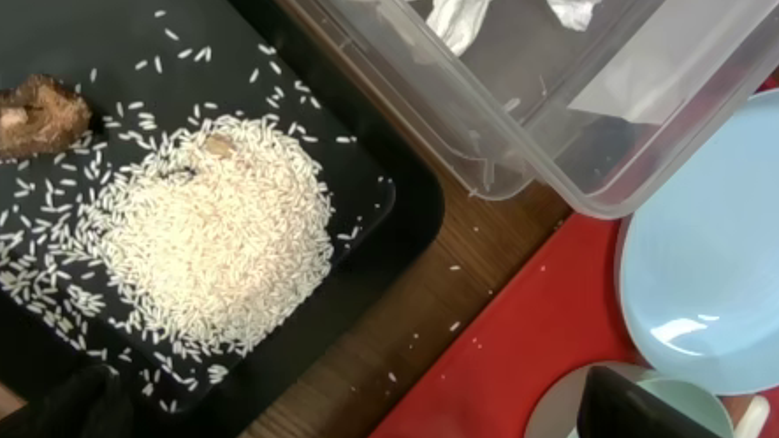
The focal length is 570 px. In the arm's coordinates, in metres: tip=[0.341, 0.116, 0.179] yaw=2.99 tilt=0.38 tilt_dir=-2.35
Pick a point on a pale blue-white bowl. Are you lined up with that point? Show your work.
Pale blue-white bowl: at (765, 240)
Going straight down, the gripper lands at: (264, 205)
Error right in the picture ≈ 0.305 m
Error up in the picture ≈ -0.030 m
Picture right, in the arm's axes = (cos(yaw), sin(yaw)) = (cos(2.99), sin(2.99)) = (-0.989, 0.151)
Picture up, in the arm's axes = (-sin(yaw), cos(yaw)) = (-0.151, -0.989)
Move = error right × picture right + error up × picture up = 0.305 × (-0.989, 0.151) + (-0.030) × (-0.151, -0.989) = (-0.297, 0.076) m
Target = tip + move = (0.341, 0.116) + (-0.297, 0.076) = (0.044, 0.192) m
Distance to move = √((-0.297)² + 0.076²) = 0.307 m
Lined up (within 0.02 m)? 0.307 ≥ 0.02, so no
